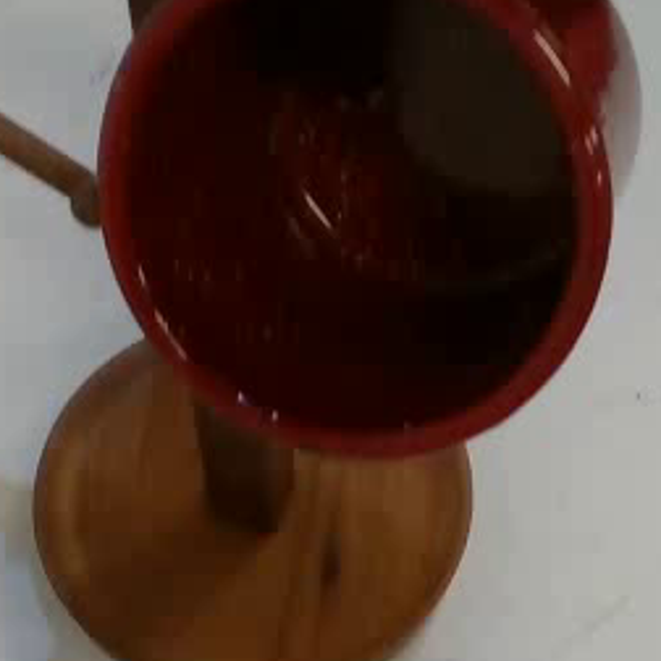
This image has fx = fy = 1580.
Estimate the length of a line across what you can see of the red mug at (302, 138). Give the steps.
True size ≈ 9.4 cm
Edges: (127, 59), (602, 275)
Apparent size = √((602 − 127)² + (275 − 59)²) = 522 px
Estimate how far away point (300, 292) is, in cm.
36.6
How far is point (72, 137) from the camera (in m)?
0.646
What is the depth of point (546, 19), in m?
0.273
